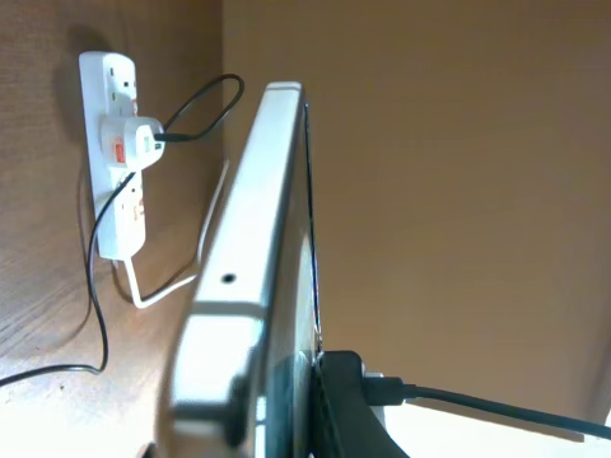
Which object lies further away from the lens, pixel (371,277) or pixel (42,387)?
Pixel (371,277)
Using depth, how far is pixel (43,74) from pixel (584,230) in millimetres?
802 mm
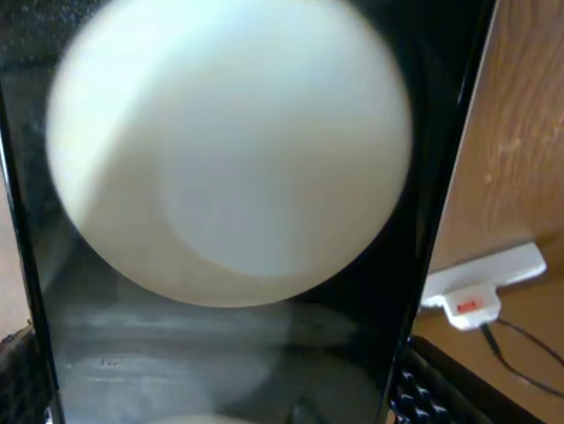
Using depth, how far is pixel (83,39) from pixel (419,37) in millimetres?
48 mm
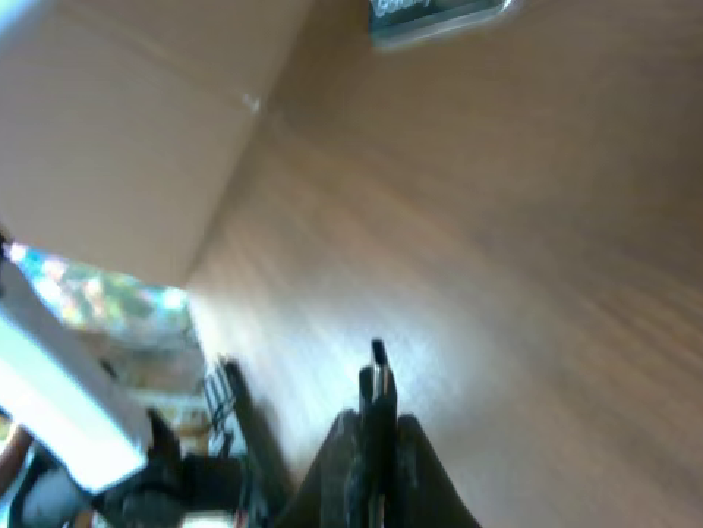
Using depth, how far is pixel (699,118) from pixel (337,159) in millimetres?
411 mm
